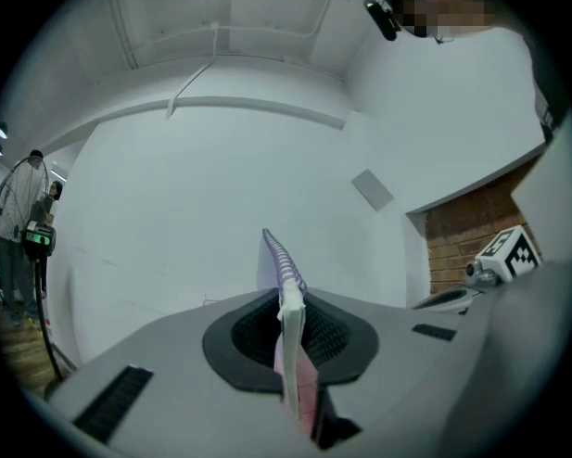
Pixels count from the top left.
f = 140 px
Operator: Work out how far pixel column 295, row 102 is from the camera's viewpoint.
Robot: 74.0 centimeters.
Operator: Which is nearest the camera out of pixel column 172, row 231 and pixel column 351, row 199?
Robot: Pixel column 172, row 231.
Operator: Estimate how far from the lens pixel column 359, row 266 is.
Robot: 63.4 centimeters.
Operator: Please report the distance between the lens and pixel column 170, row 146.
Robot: 55.7 centimeters.
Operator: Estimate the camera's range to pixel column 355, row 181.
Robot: 71.0 centimeters.
